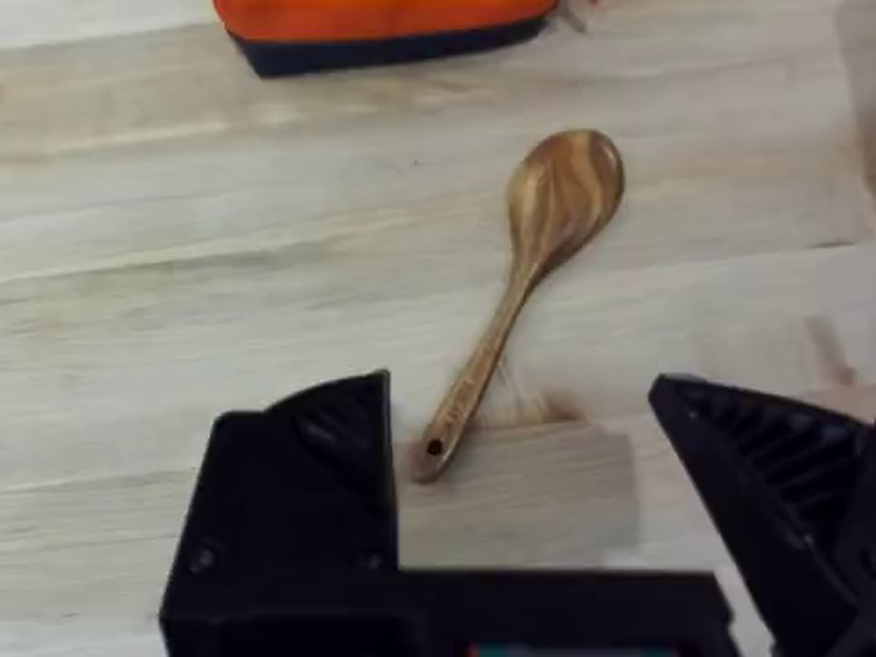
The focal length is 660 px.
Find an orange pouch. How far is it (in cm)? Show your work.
Position in the image: (298, 35)
Edges: (234, 38), (530, 38)
Apparent size = 530 - 234 = 296 px
True size ~ 20.4 cm
Distance from the camera = focal length * true size / apparent size = 660 * 20.4 / 296 = 45.5 cm
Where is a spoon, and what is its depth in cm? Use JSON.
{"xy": [566, 188], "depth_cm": 41.7}
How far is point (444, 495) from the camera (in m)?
0.39
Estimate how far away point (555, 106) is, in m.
0.45
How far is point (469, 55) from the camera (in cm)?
46.8
